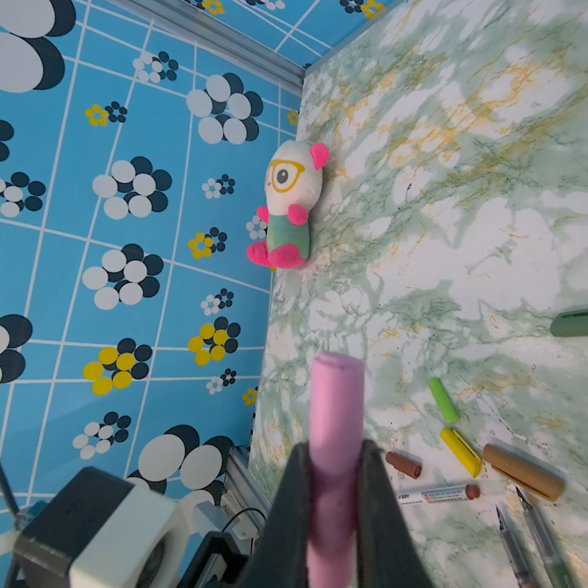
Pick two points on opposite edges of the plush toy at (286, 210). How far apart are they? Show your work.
True size ≈ 18.4 cm
Edges: (275, 267), (300, 142)
Apparent size = √((300 − 275)² + (267 − 142)²) = 127 px
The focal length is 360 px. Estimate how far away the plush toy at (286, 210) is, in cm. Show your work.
Depth = focal length × true size ÷ apparent size = 360 × 18.4 ÷ 127 = 52.2 cm
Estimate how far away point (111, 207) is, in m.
0.594
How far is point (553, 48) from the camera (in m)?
0.308
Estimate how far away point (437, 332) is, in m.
0.360
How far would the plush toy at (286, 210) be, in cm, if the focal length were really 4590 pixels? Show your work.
Depth = focal length × true size ÷ apparent size = 4590 × 18.4 ÷ 127 = 665.0 cm
